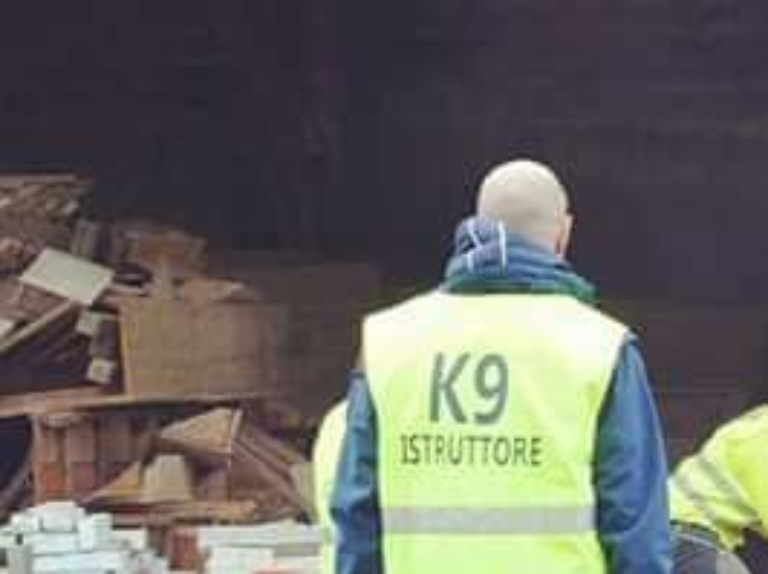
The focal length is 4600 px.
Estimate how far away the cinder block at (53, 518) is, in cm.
1939.1
